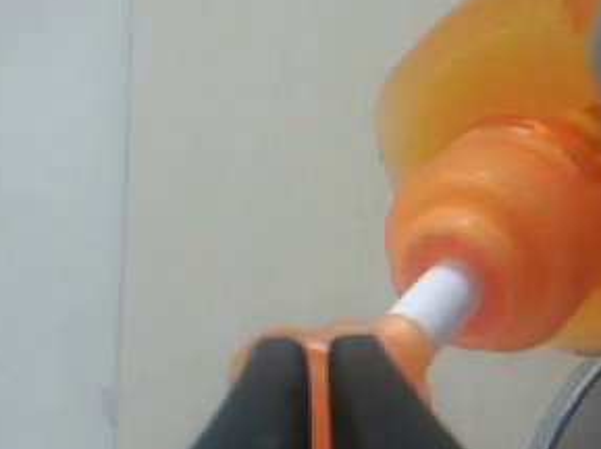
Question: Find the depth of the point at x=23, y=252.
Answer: 15.7 inches

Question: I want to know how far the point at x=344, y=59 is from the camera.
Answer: 14.4 inches

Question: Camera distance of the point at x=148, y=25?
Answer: 15.2 inches

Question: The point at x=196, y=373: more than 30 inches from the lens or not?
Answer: no

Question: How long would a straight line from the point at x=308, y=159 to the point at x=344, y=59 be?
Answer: 1.5 inches

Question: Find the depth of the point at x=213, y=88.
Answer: 14.9 inches

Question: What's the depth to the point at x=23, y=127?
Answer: 15.8 inches

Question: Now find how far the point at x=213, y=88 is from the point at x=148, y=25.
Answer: 1.4 inches

